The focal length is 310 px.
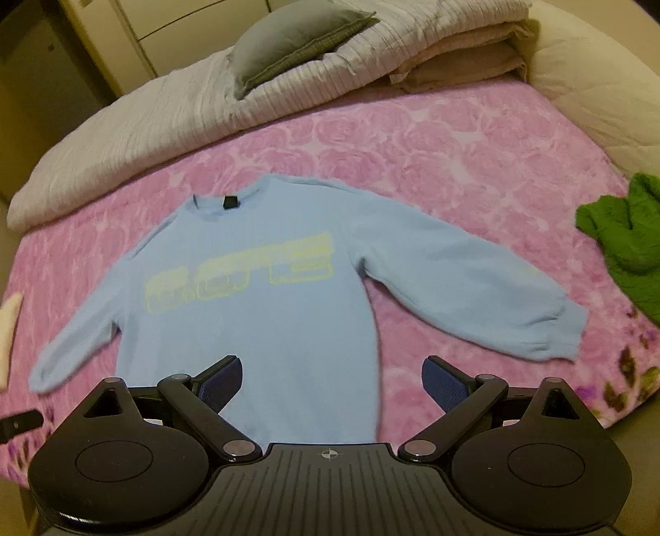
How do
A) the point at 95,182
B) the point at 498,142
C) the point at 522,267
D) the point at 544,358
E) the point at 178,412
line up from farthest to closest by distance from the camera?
1. the point at 95,182
2. the point at 498,142
3. the point at 522,267
4. the point at 544,358
5. the point at 178,412

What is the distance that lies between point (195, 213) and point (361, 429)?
0.52m

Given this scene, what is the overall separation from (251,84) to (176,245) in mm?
425

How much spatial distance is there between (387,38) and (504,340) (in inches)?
26.04

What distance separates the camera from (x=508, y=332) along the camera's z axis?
375mm

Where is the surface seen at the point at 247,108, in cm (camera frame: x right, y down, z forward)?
(-21.0, -44.1, 62.8)

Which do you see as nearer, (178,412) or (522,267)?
(178,412)

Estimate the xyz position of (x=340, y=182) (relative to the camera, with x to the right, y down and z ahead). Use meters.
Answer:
(0.010, -0.206, 0.553)

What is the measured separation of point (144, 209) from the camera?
0.64 meters

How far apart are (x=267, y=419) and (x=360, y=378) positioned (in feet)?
0.44

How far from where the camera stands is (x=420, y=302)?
416mm

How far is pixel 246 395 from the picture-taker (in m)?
0.40

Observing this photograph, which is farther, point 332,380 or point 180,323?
point 180,323

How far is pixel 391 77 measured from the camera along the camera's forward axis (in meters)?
0.63

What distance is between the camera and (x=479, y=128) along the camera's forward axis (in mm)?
562

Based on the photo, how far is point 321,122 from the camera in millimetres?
643

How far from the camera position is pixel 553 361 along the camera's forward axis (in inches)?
13.71

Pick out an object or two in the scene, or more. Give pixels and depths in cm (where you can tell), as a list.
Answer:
- green garment (631, 239)
- grey pillow (297, 37): 55.4 cm
- bedspread (453, 156): 53.9 cm
- folded grey-white duvet (164, 120): 64.8 cm
